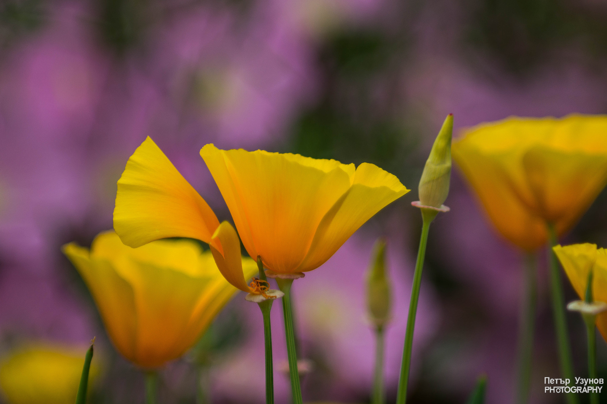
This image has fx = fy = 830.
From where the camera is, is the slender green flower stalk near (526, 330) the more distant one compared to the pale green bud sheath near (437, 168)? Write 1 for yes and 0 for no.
1

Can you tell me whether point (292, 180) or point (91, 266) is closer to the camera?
point (292, 180)

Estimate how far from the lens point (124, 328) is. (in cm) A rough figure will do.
21 cm

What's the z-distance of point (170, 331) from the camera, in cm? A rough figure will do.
21 cm

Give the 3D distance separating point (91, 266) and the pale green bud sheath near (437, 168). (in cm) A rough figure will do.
9 cm

